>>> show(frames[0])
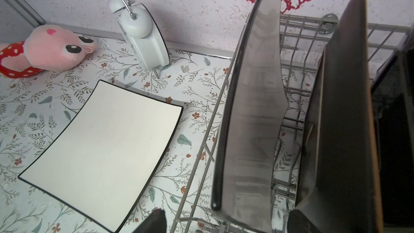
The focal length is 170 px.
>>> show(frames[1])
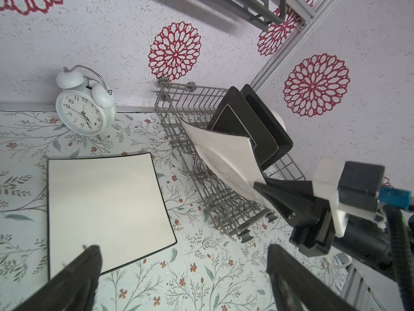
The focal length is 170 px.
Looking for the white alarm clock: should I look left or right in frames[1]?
left

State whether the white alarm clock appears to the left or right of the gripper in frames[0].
left

